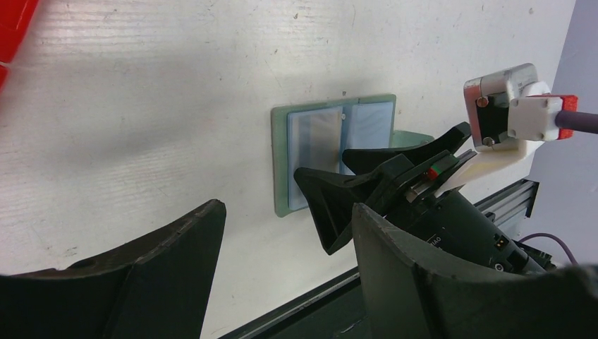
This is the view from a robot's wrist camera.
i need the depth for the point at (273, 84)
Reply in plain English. Roughly 255 millimeters.
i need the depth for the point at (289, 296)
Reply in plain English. Roughly 341 millimeters.
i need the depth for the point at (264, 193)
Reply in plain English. Roughly 281 millimeters.
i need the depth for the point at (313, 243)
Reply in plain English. Roughly 338 millimeters.
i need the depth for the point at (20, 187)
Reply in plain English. Roughly 179 millimeters.
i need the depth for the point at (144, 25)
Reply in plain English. Roughly 191 millimeters.
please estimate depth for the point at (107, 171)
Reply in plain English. The point at (107, 171) sits about 202 millimeters away.
